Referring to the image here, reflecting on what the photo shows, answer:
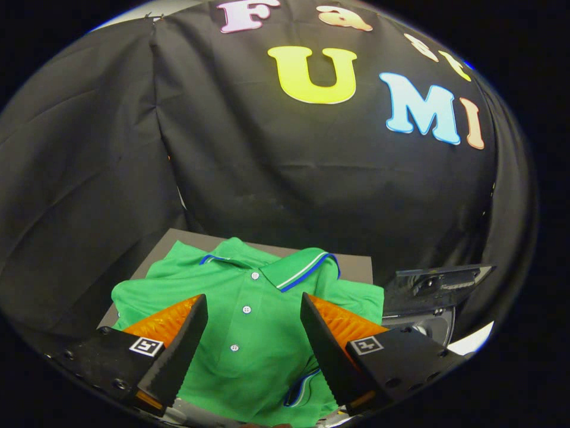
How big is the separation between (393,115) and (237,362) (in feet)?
2.865

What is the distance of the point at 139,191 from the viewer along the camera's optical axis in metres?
0.555

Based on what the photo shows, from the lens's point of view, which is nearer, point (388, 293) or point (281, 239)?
point (388, 293)

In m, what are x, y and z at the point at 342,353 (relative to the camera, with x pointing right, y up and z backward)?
(0.030, -0.072, -0.064)

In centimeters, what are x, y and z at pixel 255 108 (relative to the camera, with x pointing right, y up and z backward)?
(-9.2, 44.6, -61.1)

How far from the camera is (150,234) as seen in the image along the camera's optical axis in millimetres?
628

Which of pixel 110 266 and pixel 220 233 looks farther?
pixel 220 233

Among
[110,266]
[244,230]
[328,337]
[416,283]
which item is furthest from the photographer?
[244,230]

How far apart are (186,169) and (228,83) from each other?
432 mm

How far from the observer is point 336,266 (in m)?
0.224

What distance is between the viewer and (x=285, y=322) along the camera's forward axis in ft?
0.571

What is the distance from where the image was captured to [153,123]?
52.4 centimetres

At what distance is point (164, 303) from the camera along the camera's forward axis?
172 millimetres

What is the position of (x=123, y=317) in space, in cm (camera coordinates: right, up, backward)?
(-17.9, -13.6, -13.1)

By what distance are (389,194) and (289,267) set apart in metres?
0.705

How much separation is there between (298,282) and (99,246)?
623 mm

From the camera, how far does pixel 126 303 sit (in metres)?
0.151

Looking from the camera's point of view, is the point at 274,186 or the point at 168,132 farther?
the point at 274,186

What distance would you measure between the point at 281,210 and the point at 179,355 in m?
0.822

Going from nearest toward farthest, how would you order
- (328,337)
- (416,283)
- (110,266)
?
(328,337) < (416,283) < (110,266)

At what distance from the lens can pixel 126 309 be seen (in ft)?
0.469

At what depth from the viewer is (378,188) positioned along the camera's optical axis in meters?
0.738

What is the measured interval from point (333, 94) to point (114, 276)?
1.081 meters
